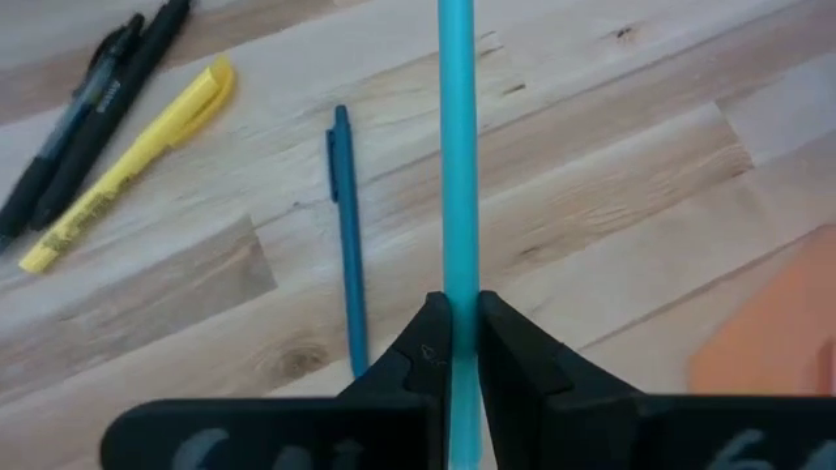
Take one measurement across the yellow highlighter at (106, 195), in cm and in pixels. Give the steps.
True size: about 13.5 cm
Opposite edges: (30, 272), (233, 69)
Apparent size = sqrt((233 - 30)^2 + (272 - 69)^2) = 287 px
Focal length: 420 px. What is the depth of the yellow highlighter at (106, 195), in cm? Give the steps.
Depth = focal length * true size / apparent size = 420 * 13.5 / 287 = 19.8 cm
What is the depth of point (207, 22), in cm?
23.0
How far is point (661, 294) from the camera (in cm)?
21.6
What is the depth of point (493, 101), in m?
0.231
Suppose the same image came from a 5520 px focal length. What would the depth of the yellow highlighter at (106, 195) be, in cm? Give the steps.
Depth = focal length * true size / apparent size = 5520 * 13.5 / 287 = 259.7 cm
